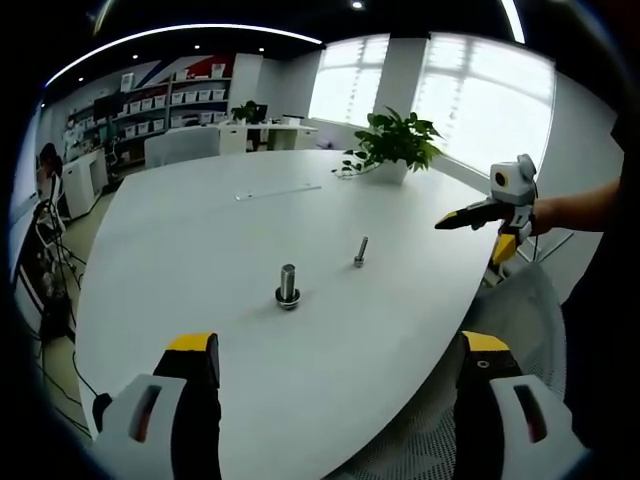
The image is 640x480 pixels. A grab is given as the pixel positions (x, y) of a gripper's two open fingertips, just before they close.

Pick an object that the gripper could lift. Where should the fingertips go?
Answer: [[268, 284], [306, 288]]

